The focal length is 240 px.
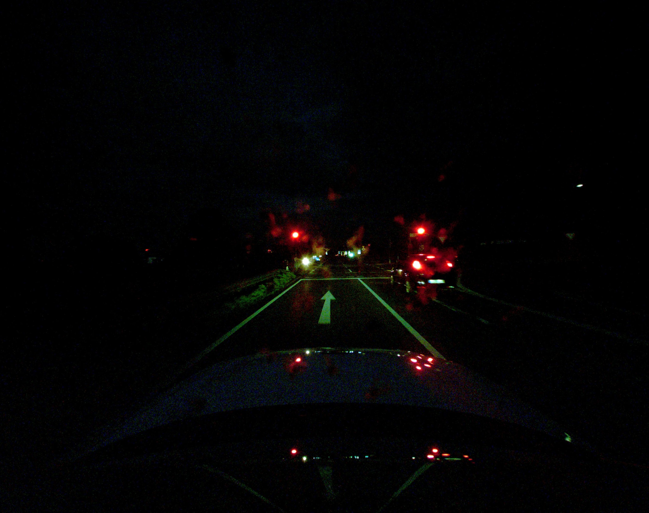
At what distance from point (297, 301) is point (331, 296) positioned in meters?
1.42

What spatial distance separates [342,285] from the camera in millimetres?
11615

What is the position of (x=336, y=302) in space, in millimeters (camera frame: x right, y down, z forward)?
(241, 1464, 7610)

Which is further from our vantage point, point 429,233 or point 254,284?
point 429,233

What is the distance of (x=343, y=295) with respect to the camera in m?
8.86

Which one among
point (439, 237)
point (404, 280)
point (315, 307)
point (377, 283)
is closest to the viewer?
point (315, 307)

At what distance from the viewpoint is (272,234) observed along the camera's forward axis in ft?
153

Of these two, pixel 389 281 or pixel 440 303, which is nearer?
pixel 440 303

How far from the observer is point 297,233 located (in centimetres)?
2100

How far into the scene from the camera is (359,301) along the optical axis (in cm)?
775

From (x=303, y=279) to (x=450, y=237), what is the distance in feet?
44.1

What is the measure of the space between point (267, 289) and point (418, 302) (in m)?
5.34

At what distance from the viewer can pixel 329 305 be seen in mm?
7107

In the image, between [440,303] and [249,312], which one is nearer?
[249,312]

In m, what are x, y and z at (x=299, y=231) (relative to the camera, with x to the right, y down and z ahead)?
(-2.61, -2.03, 21.38)

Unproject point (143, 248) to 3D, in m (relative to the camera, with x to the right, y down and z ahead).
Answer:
(-16.71, -0.58, 21.92)

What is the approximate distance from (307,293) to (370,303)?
3.06m

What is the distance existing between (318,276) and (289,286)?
17.3 feet

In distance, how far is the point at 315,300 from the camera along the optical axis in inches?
313

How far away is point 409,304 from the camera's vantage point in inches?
281

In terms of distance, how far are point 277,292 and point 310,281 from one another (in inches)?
167

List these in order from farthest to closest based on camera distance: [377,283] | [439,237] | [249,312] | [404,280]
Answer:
[439,237], [377,283], [404,280], [249,312]

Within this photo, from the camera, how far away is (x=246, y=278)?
8414 mm
